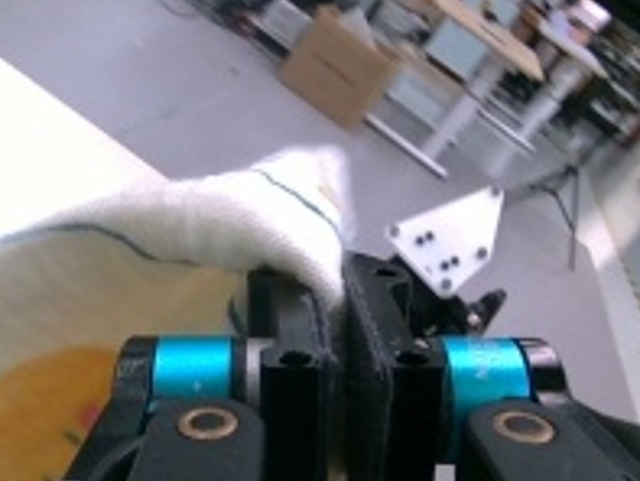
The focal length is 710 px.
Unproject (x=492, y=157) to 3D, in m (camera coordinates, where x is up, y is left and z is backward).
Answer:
(0.480, -0.999, -4.292)

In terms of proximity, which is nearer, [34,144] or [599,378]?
[34,144]

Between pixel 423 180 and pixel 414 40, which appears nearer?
pixel 423 180

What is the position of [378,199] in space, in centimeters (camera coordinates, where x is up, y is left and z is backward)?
(15.8, -22.5, -285.8)

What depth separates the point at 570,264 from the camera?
3692 mm

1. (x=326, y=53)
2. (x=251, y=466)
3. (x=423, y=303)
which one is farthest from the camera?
(x=326, y=53)

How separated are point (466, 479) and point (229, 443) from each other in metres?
0.024

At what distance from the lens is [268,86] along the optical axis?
10.324ft

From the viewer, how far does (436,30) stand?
3.803m

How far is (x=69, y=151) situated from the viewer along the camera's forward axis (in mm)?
596

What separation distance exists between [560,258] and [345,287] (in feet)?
12.425

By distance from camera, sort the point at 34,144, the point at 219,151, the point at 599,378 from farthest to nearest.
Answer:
the point at 599,378
the point at 219,151
the point at 34,144

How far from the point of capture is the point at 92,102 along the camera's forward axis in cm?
212.3

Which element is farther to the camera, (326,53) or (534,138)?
(534,138)

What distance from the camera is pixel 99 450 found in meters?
0.068

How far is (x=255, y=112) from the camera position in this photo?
9.225ft

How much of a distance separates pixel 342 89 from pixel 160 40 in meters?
0.825

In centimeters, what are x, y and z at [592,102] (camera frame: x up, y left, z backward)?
(90.8, -179.4, -491.3)

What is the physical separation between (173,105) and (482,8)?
221.0 cm

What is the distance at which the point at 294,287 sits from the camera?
0.098 m

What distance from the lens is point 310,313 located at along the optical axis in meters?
0.092

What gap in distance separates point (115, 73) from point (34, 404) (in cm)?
239.4
